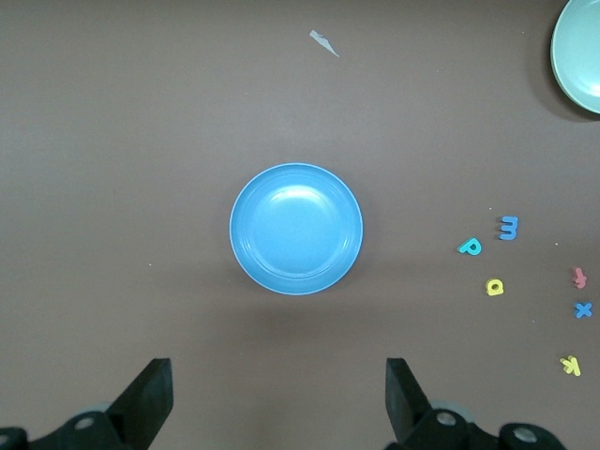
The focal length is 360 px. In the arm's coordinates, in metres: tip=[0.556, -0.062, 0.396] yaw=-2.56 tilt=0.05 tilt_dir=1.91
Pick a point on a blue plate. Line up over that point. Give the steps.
Blue plate: pixel (297, 230)
Where the gripper would land: (299, 234)
Offset right in the image ≈ -0.003 m
Offset up in the image ≈ 0.007 m
Image right, in the arm's axes = (cos(yaw), sin(yaw)) = (cos(-2.56), sin(-2.56)) = (-0.836, -0.549)
Image up, in the arm's axes = (-sin(yaw), cos(yaw)) = (0.549, -0.836)
Move = offset right × image right + offset up × image up = -0.003 × (-0.836, -0.549) + 0.007 × (0.549, -0.836) = (0.006, -0.004) m
New position = tip + move = (0.556, -0.062) + (0.006, -0.004) = (0.562, -0.066) m
Distance to move = √(0.006² + (-0.004)²) = 0.007 m
Lined up before moving (within 0.02 m)? 0.007 < 0.02, so yes
